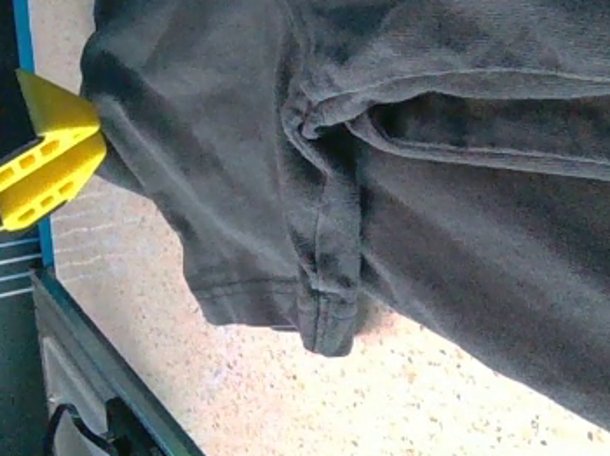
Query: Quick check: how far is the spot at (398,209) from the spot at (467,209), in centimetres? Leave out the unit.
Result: 3
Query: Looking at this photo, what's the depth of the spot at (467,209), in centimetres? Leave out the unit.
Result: 21
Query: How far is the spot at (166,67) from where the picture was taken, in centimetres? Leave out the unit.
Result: 33
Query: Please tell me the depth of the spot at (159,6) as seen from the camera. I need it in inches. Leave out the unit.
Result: 13
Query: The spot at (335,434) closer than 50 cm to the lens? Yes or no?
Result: Yes.
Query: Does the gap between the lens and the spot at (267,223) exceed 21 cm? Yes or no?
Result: Yes.
